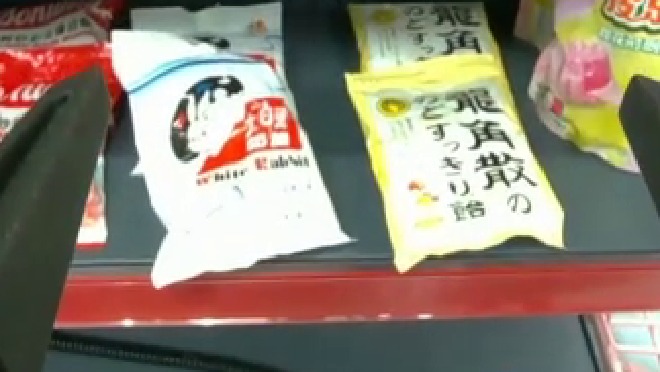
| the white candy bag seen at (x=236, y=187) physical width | 112 mm. |
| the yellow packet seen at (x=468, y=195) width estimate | 116 mm. |
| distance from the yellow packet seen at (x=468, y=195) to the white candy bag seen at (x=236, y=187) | 159 mm. |
